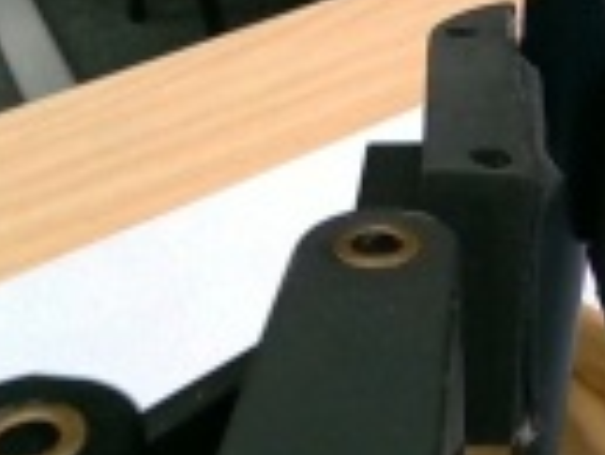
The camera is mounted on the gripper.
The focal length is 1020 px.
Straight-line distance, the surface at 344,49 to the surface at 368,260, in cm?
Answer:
32.6 cm.
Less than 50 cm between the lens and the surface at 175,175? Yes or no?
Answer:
Yes.
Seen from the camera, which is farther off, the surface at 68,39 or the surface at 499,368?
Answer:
The surface at 68,39.
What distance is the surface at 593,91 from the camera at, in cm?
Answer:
9.5 cm.
